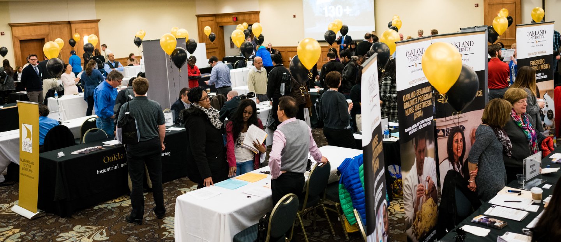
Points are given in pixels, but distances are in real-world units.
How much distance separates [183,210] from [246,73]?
906cm

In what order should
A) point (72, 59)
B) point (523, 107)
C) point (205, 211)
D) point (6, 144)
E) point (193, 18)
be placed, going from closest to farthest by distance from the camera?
point (205, 211) < point (523, 107) < point (6, 144) < point (72, 59) < point (193, 18)

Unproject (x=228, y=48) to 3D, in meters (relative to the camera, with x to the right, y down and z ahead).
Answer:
(-2.29, -3.20, 21.47)

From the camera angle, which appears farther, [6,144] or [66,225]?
[6,144]

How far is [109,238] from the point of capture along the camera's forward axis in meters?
4.57

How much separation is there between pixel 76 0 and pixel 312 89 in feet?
38.6

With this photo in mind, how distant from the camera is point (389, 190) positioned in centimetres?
520

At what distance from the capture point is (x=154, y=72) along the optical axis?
7539 mm

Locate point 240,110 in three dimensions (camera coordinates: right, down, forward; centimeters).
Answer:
(-36, -10, 438)

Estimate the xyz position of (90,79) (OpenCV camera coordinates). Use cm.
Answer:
(-344, -75, 885)

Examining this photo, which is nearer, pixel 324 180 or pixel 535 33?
pixel 324 180

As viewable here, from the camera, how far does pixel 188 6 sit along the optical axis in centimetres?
2027

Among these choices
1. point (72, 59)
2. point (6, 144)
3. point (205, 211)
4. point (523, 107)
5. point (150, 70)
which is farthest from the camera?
point (72, 59)

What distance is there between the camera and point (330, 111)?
5.55 metres

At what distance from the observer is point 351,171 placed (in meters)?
3.97

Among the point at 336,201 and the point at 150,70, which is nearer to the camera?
the point at 336,201

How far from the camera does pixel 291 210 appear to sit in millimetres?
3447

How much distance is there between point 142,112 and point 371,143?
2.76 metres

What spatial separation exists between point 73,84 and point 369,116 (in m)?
8.76

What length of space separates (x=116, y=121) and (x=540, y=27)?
5.59m

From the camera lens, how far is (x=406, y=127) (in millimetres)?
3412

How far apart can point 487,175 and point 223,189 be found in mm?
2119

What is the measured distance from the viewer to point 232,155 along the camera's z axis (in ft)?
14.6
